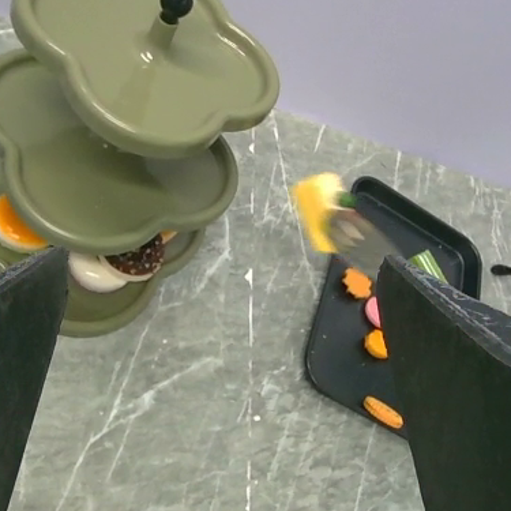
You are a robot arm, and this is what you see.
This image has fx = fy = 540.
Question: From the camera's view, compared with the orange pastry near (15, 236), is the brown pastry near (136, 265) right or left?
Answer: right

Question: Horizontal position check: is the olive-green three-tier stand near (102, 117) right or left of the orange pastry near (15, 236) in the image?
Answer: right

Question: does moving the orange pastry near (15, 236) to the olive-green three-tier stand near (102, 117) mean bringing it closer to the camera or farther from the camera?
Answer: closer

